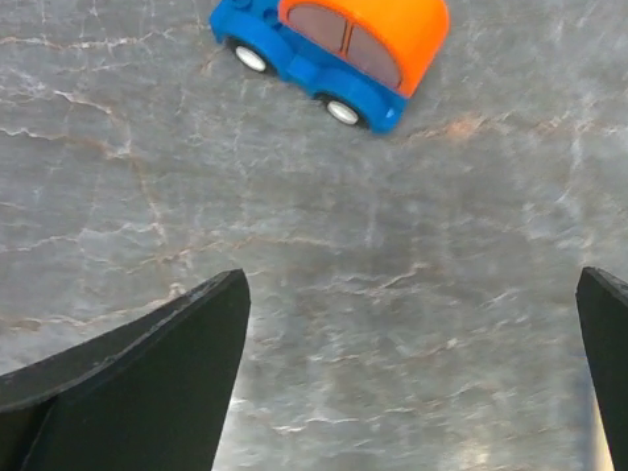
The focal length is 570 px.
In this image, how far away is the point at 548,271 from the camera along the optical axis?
10.33 inches

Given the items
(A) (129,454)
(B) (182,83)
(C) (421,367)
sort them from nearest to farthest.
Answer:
1. (A) (129,454)
2. (C) (421,367)
3. (B) (182,83)

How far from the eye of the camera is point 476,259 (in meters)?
0.26

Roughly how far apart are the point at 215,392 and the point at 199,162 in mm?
157

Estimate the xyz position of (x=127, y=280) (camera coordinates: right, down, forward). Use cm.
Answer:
(-7.7, 1.9, 26.3)

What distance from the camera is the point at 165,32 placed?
0.28 meters

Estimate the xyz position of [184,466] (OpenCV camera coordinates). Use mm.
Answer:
(-24, 44, 116)

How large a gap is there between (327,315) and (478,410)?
0.08 m

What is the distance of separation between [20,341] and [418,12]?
0.21 m

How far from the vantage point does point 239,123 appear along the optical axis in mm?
274

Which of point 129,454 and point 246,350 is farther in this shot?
point 246,350

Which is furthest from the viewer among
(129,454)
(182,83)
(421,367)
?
(182,83)

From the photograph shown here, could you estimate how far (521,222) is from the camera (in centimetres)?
26.6

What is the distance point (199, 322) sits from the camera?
0.12 m

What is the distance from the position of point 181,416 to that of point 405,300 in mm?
161

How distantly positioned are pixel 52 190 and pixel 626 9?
0.984 ft

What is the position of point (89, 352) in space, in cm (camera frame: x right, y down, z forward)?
(-3.6, 1.9, 10.1)

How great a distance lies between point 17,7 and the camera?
0.925 ft

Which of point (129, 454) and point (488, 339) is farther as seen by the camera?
point (488, 339)

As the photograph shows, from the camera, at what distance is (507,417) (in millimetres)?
252

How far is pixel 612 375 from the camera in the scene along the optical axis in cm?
11.7

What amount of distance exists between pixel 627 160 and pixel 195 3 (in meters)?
0.23
